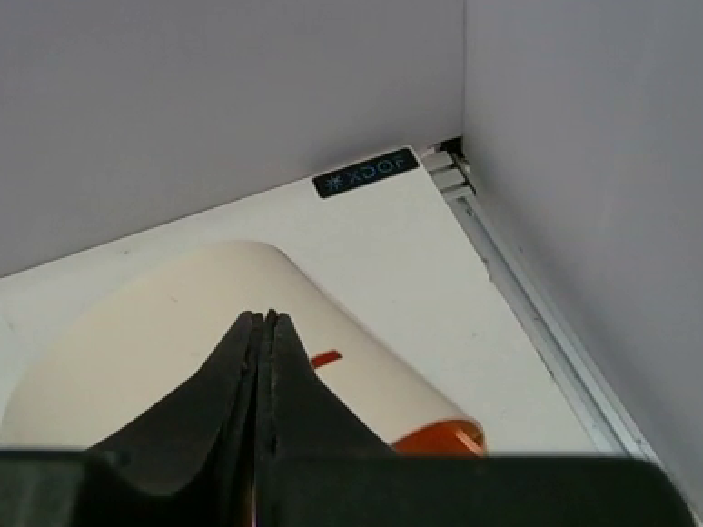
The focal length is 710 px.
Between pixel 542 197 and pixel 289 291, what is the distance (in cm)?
33.8

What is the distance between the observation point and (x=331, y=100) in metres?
0.699

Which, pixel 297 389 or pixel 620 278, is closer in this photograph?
pixel 297 389

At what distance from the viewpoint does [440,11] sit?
0.667m

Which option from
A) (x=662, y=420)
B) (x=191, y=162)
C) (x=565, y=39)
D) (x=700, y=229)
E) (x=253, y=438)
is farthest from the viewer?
(x=191, y=162)

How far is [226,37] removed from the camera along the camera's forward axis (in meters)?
0.608

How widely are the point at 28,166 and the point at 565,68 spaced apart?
0.469 m

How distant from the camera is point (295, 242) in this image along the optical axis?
708 millimetres

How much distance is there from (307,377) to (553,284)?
595 millimetres

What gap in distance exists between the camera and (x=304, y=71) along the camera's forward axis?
2.178 feet

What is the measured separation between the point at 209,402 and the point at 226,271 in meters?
0.299

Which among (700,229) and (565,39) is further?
(565,39)

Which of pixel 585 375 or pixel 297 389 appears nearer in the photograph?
pixel 297 389

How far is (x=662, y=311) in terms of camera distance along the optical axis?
1.708 feet

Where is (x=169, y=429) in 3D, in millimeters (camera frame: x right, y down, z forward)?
(-22, 20, 85)

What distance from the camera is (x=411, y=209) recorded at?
0.720 m

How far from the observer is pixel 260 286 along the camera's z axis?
38.4 centimetres

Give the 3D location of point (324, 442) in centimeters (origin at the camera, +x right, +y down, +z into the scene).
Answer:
(-0.3, 2.1, 8.3)

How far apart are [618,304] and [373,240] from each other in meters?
0.232

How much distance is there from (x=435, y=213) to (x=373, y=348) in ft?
1.169

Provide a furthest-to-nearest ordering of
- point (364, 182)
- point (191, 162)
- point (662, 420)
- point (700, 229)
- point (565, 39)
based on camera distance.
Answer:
point (364, 182)
point (191, 162)
point (662, 420)
point (565, 39)
point (700, 229)

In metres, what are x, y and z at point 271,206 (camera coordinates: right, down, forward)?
(-0.085, -0.060, 0.741)

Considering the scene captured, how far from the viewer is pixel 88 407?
34.1 cm
